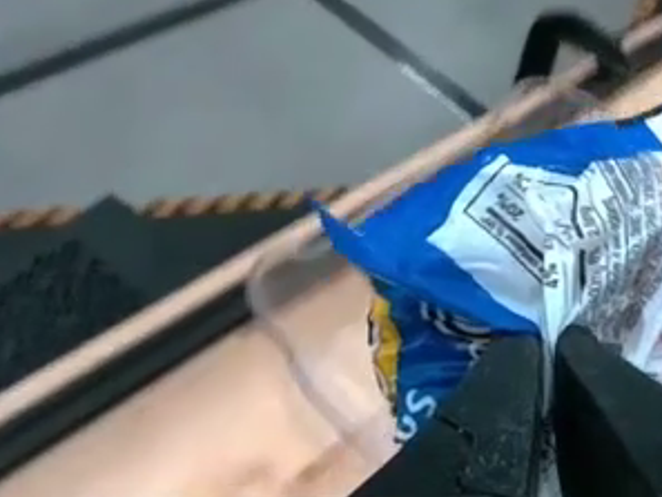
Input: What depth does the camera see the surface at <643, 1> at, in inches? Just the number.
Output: 90.5
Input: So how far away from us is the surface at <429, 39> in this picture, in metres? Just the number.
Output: 2.120
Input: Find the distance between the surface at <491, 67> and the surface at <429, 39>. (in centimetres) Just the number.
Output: 21.4
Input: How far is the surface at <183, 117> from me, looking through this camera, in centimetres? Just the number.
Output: 187.9
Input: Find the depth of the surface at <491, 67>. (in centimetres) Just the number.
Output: 203.9
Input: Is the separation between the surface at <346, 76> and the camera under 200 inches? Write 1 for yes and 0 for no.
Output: 1
